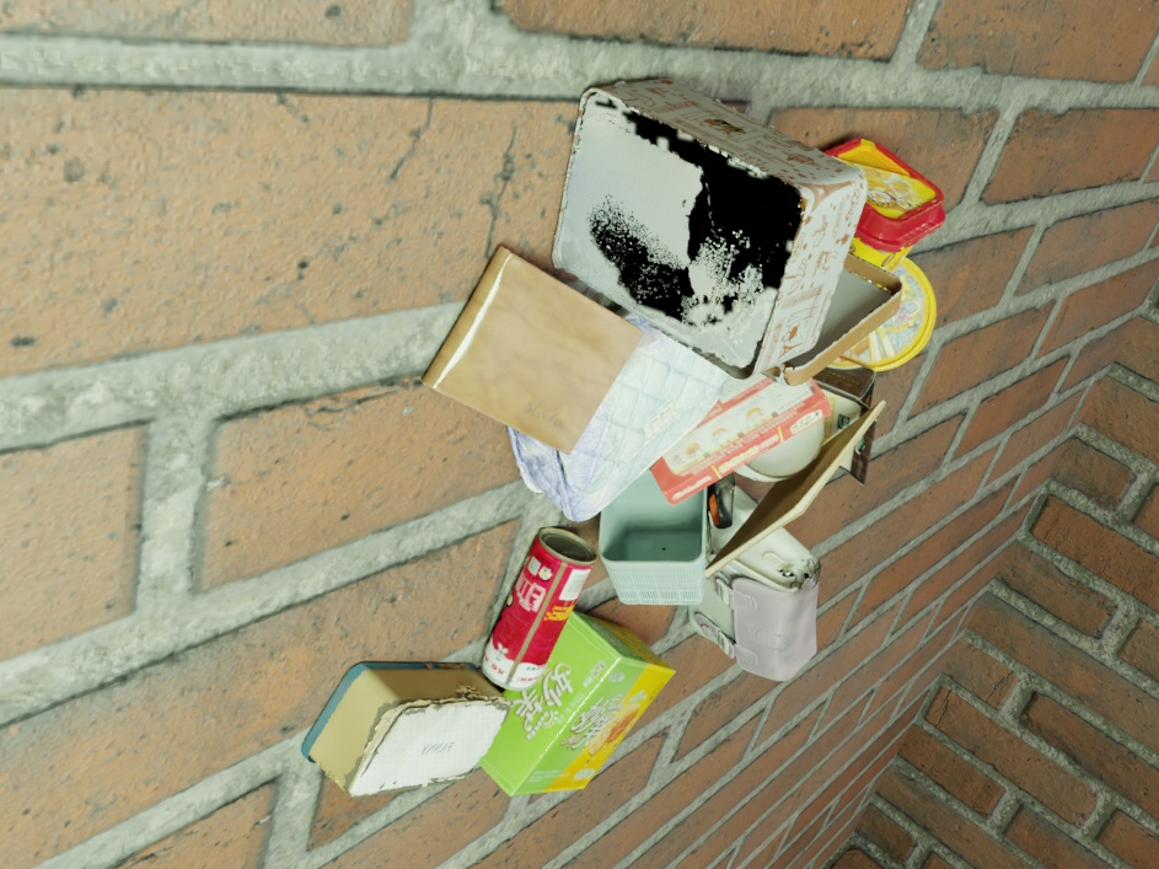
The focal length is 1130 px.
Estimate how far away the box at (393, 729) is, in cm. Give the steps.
Opposite edges: (310, 729), (500, 729)
Actual size ~ 14.9 cm
Size in the image = 500 - 310 = 190 px
Depth = focal length * actual size / size in the image = 1130 * 14.9 / 190 = 88.6 cm
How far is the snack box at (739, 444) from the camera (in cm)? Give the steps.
Opposite edges: (653, 475), (816, 386)
Actual size ~ 15.3 cm
Size in the image = sqrt((816 - 653)**2 + (475 - 386)**2) = 186 px
Depth = focal length * actual size / size in the image = 1130 * 15.3 / 186 = 93.0 cm
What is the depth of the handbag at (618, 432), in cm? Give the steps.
Opposite edges: (533, 491), (687, 347)
Actual size ~ 15.9 cm
Size in the image = sqrt((687 - 533)**2 + (491 - 347)**2) = 211 px
Depth = focal length * actual size / size in the image = 1130 * 15.9 / 211 = 85.2 cm
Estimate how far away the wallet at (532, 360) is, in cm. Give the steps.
Opposite edges: (460, 313), (605, 397)
Actual size ~ 10.8 cm
Size in the image = sqrt((605 - 460)**2 + (397 - 313)**2) = 168 px
Depth = focal length * actual size / size in the image = 1130 * 10.8 / 168 = 72.6 cm
